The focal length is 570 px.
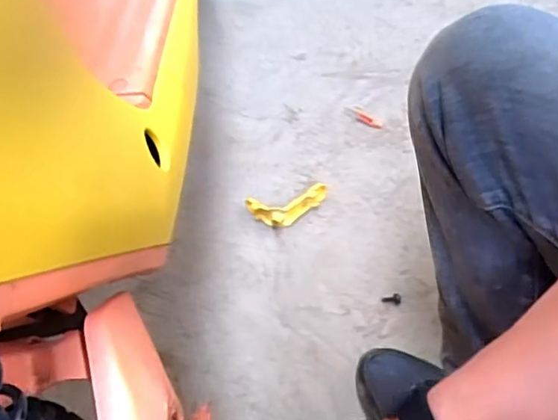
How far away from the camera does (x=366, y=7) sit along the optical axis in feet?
3.93

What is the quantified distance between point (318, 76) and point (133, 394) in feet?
2.60

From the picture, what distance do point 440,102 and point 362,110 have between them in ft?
2.02

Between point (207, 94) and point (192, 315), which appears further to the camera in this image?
point (207, 94)

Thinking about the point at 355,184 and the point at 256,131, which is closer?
the point at 355,184

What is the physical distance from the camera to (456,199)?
419 millimetres

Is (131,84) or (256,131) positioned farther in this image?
(256,131)

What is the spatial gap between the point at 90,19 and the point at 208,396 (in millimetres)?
485

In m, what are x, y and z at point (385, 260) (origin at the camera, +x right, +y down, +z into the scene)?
(0.150, 0.071, 0.801)

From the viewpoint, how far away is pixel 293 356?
2.391 ft

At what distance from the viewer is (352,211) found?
86.5cm

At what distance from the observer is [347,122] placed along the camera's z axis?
3.234ft

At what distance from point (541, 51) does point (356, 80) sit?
28.11 inches

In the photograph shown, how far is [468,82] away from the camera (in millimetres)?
376

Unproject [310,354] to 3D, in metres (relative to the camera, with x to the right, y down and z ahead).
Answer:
(0.040, 0.184, 0.727)

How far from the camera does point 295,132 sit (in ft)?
3.24

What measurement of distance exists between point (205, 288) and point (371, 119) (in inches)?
16.29

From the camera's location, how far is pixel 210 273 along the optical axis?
32.24 inches

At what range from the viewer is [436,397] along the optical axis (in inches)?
13.42

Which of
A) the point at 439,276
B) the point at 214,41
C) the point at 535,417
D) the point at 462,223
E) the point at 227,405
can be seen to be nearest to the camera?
the point at 535,417

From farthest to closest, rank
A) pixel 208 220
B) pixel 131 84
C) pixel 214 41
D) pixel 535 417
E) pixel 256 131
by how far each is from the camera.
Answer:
1. pixel 214 41
2. pixel 256 131
3. pixel 208 220
4. pixel 131 84
5. pixel 535 417

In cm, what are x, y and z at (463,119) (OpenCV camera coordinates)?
(12.5, -6.1, 38.4)

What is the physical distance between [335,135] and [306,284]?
30.1 cm
